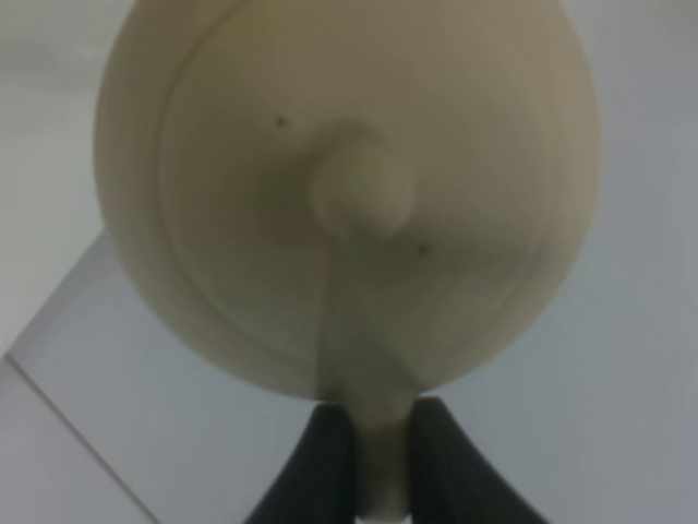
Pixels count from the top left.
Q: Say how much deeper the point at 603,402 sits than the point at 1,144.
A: Close to 11.9cm.
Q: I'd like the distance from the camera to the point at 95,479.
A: 37.9cm, roughly.
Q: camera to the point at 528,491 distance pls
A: The point at 528,491 sits about 35.9cm away.
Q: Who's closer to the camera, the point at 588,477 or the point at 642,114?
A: It looks like the point at 642,114 is nearer.
